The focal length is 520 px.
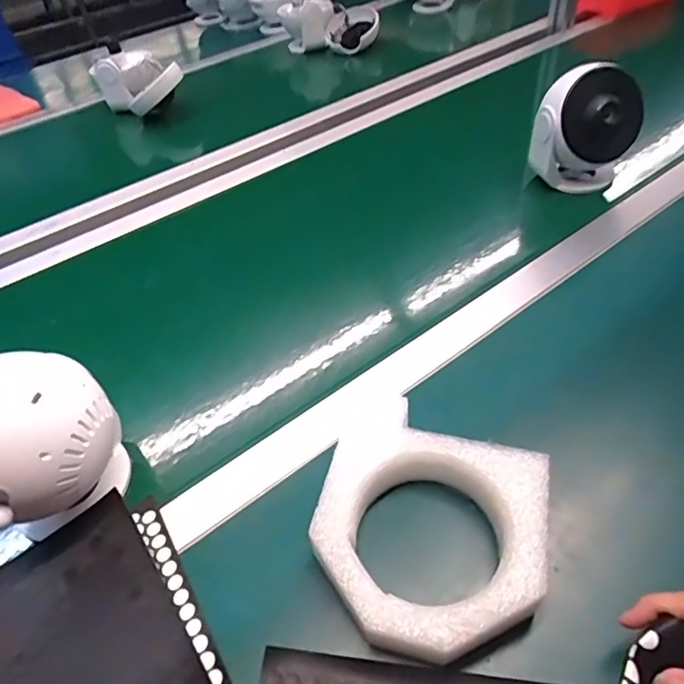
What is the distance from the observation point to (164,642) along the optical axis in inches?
12.84

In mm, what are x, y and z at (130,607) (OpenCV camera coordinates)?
(-137, 172, 338)

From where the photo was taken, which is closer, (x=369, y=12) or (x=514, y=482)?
(x=514, y=482)

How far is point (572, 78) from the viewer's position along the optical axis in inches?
24.45

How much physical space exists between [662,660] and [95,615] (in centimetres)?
33.0

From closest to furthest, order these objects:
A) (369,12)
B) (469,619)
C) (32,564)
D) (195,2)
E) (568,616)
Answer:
(469,619), (568,616), (32,564), (369,12), (195,2)

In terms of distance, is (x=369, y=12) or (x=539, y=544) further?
(x=369, y=12)

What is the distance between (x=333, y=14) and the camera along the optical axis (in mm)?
1109

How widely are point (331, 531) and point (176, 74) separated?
0.895 metres

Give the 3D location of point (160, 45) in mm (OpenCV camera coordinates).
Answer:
(-483, -787, 1389)

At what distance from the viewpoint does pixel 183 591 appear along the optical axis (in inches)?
13.98

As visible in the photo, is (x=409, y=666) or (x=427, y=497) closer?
(x=409, y=666)

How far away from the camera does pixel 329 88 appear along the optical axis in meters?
1.215

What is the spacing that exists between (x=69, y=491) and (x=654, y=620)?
36.0 cm

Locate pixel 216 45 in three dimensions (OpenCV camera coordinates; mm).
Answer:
(-356, -844, 1492)

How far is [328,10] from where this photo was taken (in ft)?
3.650

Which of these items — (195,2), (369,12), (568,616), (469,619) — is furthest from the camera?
(195,2)

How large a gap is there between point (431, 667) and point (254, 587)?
0.411 feet

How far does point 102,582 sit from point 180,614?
59mm

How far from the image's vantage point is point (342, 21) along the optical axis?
1122 mm

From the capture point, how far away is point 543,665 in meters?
0.308

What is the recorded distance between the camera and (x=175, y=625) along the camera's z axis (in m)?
0.335

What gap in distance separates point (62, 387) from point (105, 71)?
80.9 cm
